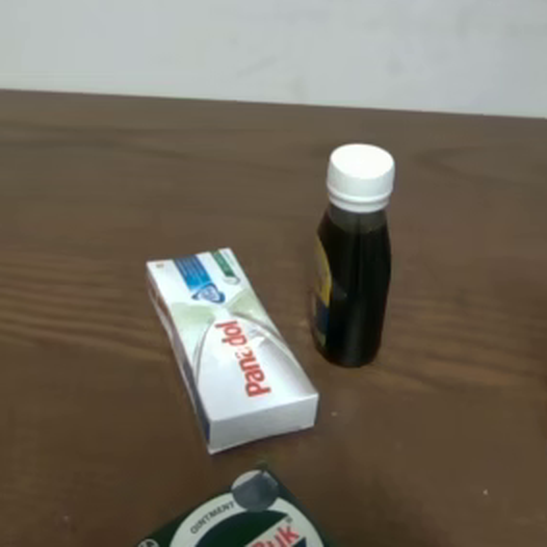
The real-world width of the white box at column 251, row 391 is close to 5 cm.
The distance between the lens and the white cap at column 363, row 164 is 28 cm.
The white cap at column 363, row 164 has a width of 3 cm.
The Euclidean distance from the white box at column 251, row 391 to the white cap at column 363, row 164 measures 11 cm.
